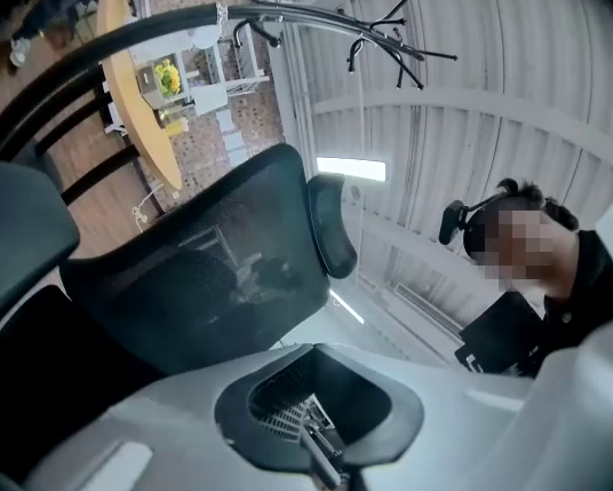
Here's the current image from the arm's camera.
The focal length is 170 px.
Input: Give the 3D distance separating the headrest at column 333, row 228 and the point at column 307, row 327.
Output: The distance is about 374 centimeters.
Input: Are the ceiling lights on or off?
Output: The ceiling lights are on.
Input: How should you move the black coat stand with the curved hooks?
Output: Hold its pole and keep it upright.
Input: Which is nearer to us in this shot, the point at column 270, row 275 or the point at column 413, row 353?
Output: The point at column 270, row 275 is in front.
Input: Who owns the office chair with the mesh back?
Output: I can't tell who owns the chair from this photo.
